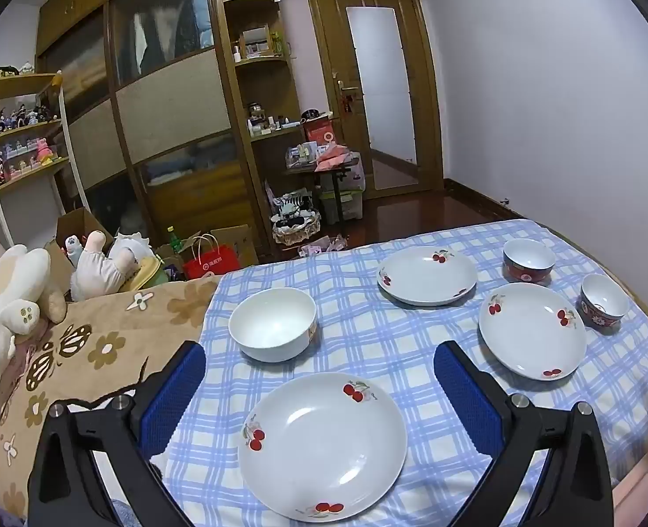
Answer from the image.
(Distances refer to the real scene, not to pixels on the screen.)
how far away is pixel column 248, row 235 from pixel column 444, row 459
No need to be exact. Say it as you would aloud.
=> one hundred twenty-nine centimetres
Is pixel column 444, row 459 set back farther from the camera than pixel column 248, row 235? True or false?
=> false
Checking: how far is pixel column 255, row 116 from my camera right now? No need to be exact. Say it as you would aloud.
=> one hundred thirty-eight centimetres
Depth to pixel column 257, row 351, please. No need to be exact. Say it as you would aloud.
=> thirty-four centimetres
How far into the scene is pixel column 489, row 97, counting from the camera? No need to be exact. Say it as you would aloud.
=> one hundred twenty-nine centimetres
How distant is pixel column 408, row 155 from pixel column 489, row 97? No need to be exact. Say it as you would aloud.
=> ninety-one centimetres
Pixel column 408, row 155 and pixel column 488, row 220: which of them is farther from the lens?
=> pixel column 408, row 155
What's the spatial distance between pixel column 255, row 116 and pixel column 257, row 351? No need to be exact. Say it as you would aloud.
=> one hundred forty-six centimetres
